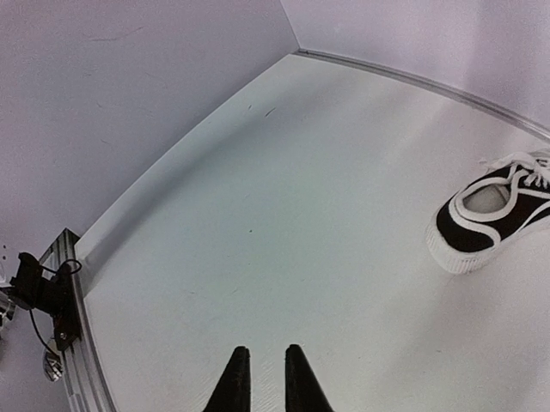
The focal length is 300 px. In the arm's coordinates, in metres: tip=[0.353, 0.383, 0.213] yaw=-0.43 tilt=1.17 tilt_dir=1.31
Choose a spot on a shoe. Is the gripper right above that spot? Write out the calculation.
Shoe: pixel (485, 219)
Going straight down, the gripper lands at: (355, 382)
Offset right in the picture ≈ 0.146 m
Offset up in the picture ≈ 0.100 m
Picture right, in the arm's axes = (cos(yaw), sin(yaw)) = (cos(-0.43), sin(-0.43)) = (0.909, -0.417)
Picture up, in the arm's axes = (-sin(yaw), cos(yaw)) = (0.417, 0.909)
Move = offset right · picture right + offset up · picture up = 0.146 · (0.909, -0.417) + 0.100 · (0.417, 0.909) = (0.174, 0.030) m
Goal = tip + move = (0.353, 0.383) + (0.174, 0.030) = (0.527, 0.413) m
Length of the move = √(0.174² + 0.030²) = 0.177 m
Lined up (within 0.02 m)? 0.177 ≥ 0.02, so no
